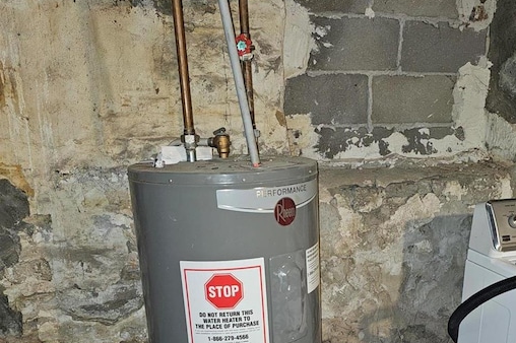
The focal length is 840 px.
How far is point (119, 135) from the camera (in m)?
2.480
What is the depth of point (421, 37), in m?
2.797
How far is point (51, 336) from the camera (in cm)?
254.4
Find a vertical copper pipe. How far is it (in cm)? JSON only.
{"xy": [245, 31], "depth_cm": 244.9}
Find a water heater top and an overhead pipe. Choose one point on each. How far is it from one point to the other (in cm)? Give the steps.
Water heater top: pixel (227, 173), depth ≈ 204.0 cm
Overhead pipe: pixel (182, 61), depth ≈ 239.6 cm
Offset across the image ≈ 40.5 cm
Depth offset = 239.6 − 204.0 = 35.6 cm
Total distance = √(offset across the image² + depth offset²) = √(40.5² + 35.6²) = 53.9 cm
